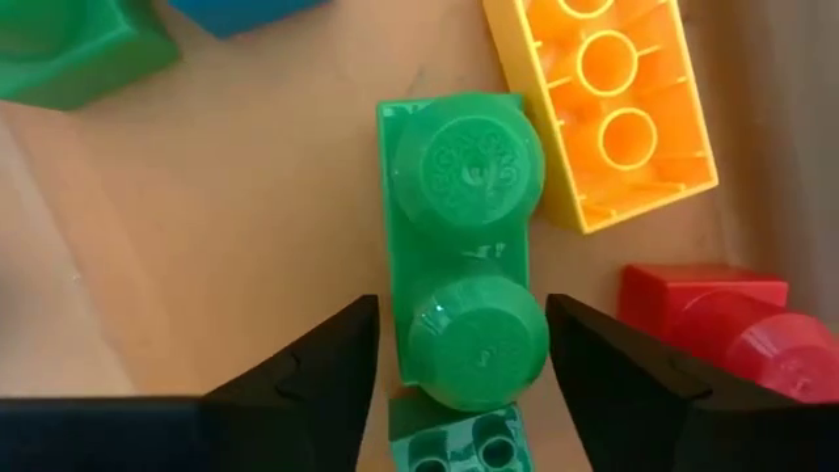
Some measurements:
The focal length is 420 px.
If the robot collected items in top-down order as shown in the photo, which of the red brick located at [715, 321] or the yellow brick located at [603, 112] would be collected earlier?
Answer: the yellow brick
During a left-to-right gripper sweep in the camera's view, is the red brick located at [715, 321] reached before or after the gripper's present spot?
Answer: after
If a banner gradually covered the image from the bottom up, which of the yellow brick located at [603, 112] or the red brick located at [715, 321] would be hidden first?
Answer: the red brick
